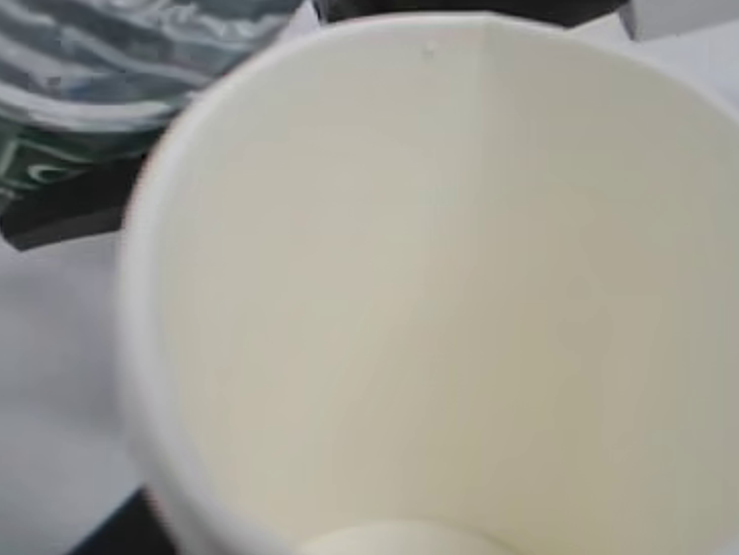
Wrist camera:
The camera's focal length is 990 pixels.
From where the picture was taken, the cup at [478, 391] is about 134 millimeters away.
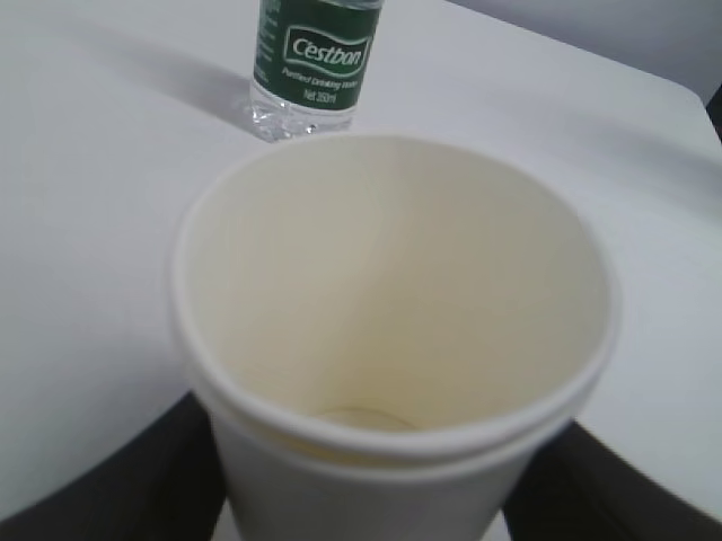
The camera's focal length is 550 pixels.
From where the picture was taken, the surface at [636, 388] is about 221 millimeters away.
